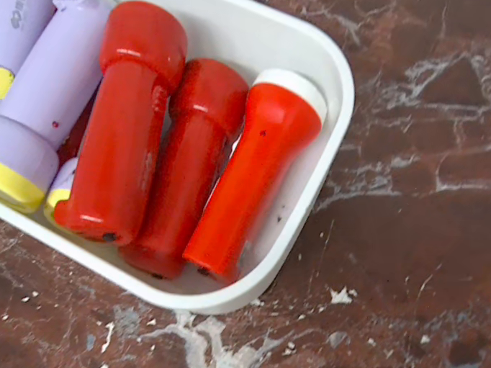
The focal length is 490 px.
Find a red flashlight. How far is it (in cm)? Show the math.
Location: (287, 109)
Edge pixels: (216, 278), (299, 75)
Size in the image = √((299 - 216)² + (278 - 75)²) = 219 px
Real size ≈ 11.7 cm
Distance from the camera = focal length × real size / size in the image = 490 × 11.7 / 219 = 26.2 cm
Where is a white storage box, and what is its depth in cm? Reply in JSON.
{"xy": [244, 34], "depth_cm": 29.6}
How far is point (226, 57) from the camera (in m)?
0.326
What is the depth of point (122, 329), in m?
0.286
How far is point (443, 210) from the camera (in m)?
0.300
